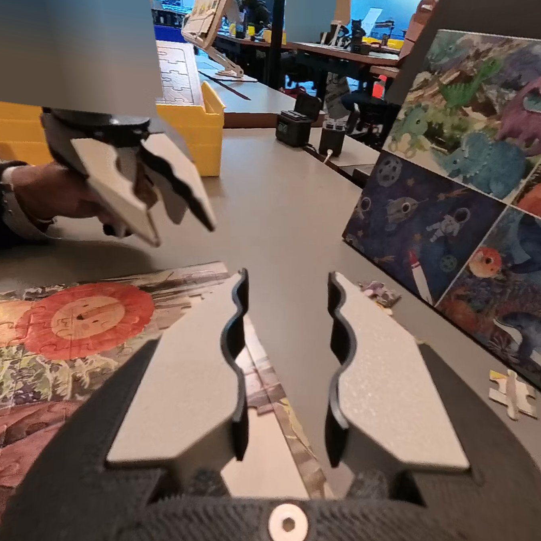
| point (x=390, y=159) depth value | 14 inches |
| point (x=275, y=109) distance from viewpoint | 35 inches |
| point (x=225, y=435) distance from viewpoint | 3 inches |
| estimated 3D distance, point (x=357, y=95) to point (x=536, y=288) | 118 inches |
| point (x=243, y=88) / point (x=275, y=109) distance | 12 inches |
